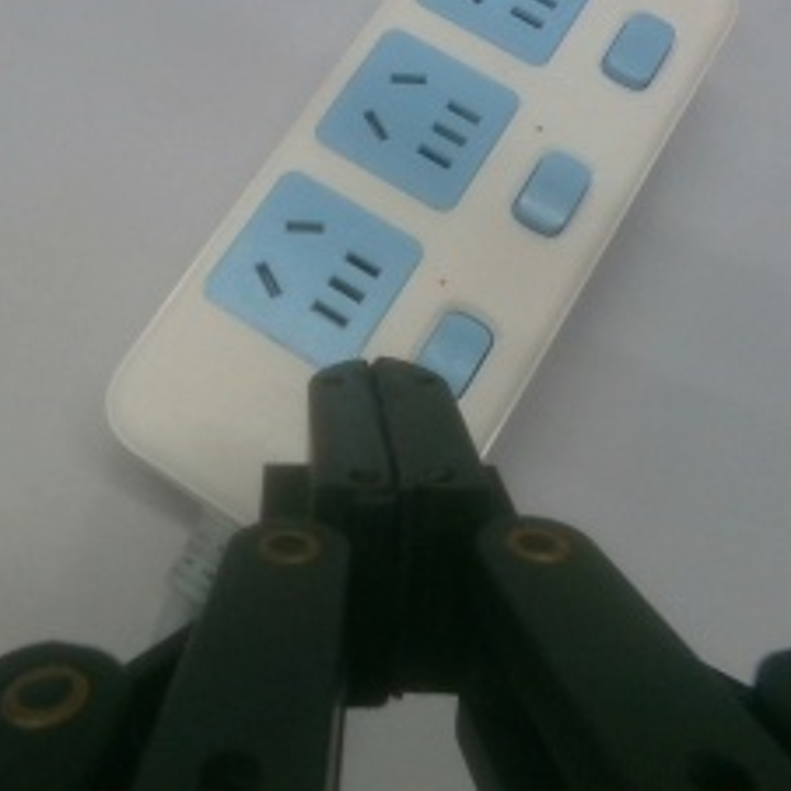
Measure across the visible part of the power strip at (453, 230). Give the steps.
True span ≈ 6.9 cm
Edge pixels: (300, 120), (566, 312)
Span in pixels = sqrt((566 - 300)^2 + (312 - 120)^2) = 328 px
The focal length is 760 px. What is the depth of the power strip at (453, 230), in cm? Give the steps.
Depth = focal length * true span / span in pixels = 760 * 6.9 / 328 = 16.0 cm
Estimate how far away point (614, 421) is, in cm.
17.7
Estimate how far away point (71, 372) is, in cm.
17.8
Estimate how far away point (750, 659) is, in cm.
16.6
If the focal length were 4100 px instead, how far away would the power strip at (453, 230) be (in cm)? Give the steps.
Depth = focal length * true span / span in pixels = 4100 * 6.9 / 328 = 86.2 cm
